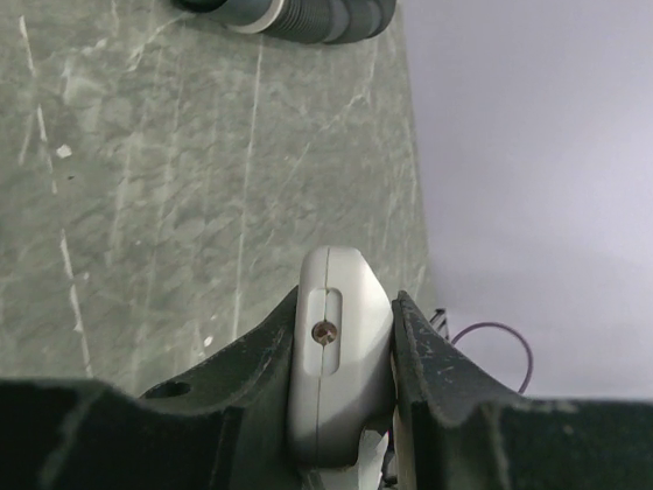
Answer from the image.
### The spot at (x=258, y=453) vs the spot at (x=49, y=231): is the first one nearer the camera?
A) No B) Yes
B)

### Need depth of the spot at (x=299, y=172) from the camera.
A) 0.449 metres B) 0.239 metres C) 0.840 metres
A)

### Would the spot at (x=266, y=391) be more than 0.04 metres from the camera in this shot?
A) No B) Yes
B)

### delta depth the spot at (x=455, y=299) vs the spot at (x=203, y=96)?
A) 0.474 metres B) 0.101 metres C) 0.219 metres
A)

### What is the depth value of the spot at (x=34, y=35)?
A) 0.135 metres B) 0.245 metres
B)

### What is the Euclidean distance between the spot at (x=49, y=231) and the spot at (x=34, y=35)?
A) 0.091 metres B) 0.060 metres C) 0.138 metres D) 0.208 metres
A)

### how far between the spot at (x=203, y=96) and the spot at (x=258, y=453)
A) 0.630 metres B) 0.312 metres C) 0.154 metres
B)

